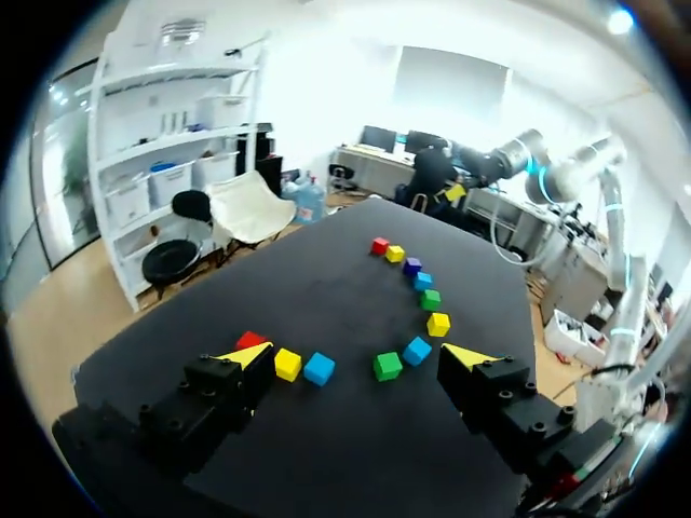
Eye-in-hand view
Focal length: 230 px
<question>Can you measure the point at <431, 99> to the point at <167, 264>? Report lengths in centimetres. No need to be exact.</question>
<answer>approximately 356 centimeters</answer>
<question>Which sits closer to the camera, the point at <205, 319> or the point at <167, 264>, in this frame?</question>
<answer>the point at <205, 319></answer>
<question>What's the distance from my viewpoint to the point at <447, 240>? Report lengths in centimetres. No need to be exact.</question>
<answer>approximately 75 centimeters</answer>
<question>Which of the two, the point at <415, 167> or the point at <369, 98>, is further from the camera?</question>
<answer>the point at <369, 98></answer>
